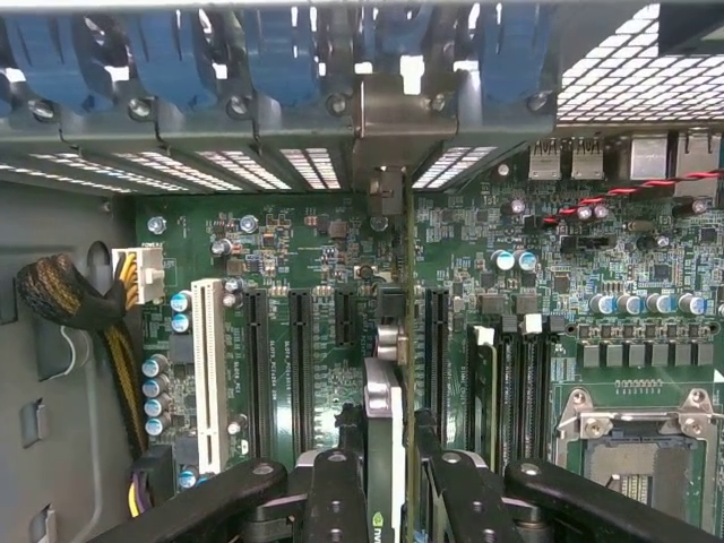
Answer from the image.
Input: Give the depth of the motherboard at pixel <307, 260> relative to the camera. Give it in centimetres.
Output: Approximately 20 cm
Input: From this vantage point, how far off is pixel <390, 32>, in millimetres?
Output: Approximately 80 mm
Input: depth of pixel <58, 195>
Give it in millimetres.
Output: Approximately 160 mm
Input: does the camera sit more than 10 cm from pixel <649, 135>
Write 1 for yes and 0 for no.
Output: 1
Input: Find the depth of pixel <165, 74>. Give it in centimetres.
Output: Approximately 8 cm
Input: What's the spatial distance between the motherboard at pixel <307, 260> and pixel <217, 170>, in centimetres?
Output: Approximately 7 cm
